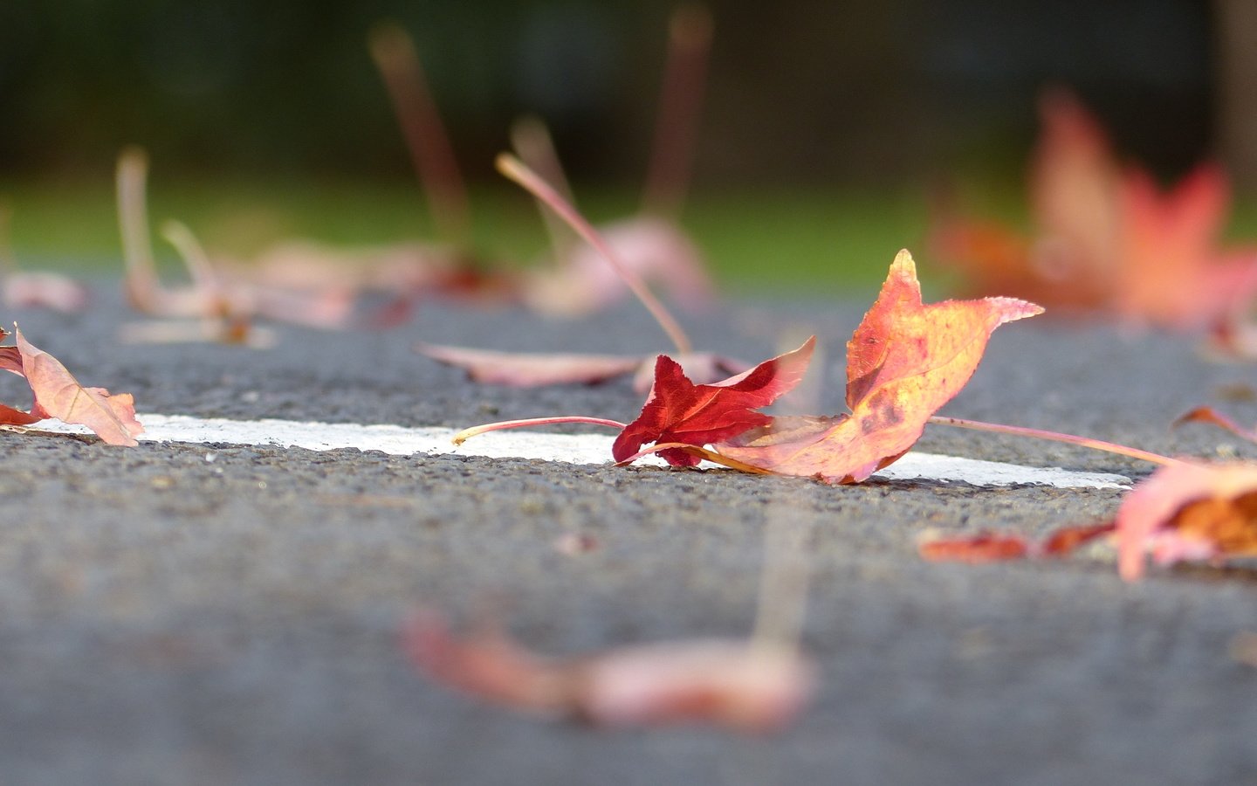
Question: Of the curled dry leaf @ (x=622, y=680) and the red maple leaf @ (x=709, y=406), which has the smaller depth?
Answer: the curled dry leaf

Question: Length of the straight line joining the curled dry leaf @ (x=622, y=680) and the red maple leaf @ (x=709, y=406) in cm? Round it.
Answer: about 20 centimetres

